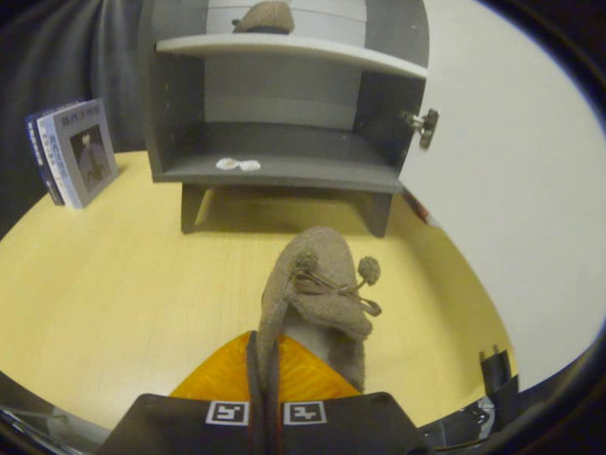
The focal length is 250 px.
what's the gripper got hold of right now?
a brown fuzzy slipper with a bow

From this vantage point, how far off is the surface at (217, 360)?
102 mm.

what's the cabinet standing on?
a yellow wood-look tabletop

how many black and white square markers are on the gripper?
two

